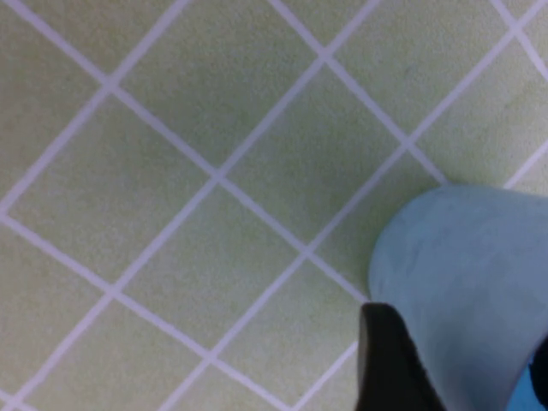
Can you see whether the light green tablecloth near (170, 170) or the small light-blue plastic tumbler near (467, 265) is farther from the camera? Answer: The light green tablecloth.
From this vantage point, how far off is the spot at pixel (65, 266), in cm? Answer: 16 centimetres.
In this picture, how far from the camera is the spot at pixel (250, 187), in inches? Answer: 7 inches.
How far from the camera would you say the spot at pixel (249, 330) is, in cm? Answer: 18 centimetres.
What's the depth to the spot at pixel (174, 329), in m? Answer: 0.17 metres.
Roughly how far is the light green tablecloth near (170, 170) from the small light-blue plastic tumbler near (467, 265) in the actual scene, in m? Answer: 0.09 metres.
